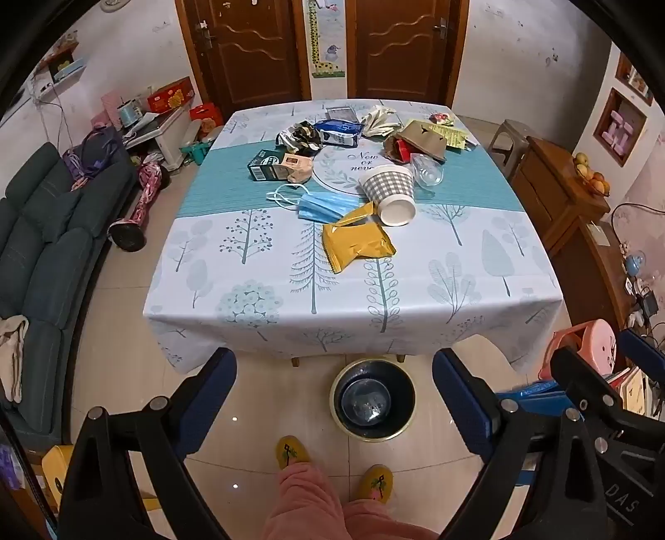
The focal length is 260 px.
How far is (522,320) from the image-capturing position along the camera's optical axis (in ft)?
1.222

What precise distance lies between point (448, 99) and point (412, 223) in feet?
6.979

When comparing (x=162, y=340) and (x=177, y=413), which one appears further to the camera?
(x=162, y=340)

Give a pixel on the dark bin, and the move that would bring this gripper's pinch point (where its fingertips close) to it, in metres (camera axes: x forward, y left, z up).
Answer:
[373, 399], offset (0.689, -0.144, -0.379)

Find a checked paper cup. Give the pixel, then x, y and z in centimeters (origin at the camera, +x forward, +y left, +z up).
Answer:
(392, 192), at (32.2, -8.1, 11.8)

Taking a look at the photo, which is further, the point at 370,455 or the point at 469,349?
the point at 469,349

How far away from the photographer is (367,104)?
58.3cm

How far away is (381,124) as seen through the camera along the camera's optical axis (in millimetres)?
467

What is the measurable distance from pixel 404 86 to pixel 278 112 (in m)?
1.846

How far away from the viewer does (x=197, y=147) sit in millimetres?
1485

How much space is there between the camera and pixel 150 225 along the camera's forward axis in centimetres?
132.0

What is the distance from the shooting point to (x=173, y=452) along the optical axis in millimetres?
50

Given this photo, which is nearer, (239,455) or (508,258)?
(508,258)

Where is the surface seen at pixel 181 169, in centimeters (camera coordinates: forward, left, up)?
(158.7, 115.6, 85.9)

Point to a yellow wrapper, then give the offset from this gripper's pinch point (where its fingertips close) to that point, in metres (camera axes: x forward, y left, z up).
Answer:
(357, 245), offset (0.185, -0.032, 0.079)

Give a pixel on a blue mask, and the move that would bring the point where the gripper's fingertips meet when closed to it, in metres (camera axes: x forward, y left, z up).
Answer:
(326, 206), offset (0.211, 0.006, 0.138)

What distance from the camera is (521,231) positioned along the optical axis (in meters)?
0.347

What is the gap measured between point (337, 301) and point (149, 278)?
1281 millimetres

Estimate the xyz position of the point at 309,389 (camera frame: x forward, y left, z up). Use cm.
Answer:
(85.4, 7.8, -38.5)

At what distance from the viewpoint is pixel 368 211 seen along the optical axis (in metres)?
0.329

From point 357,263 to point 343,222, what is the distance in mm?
57
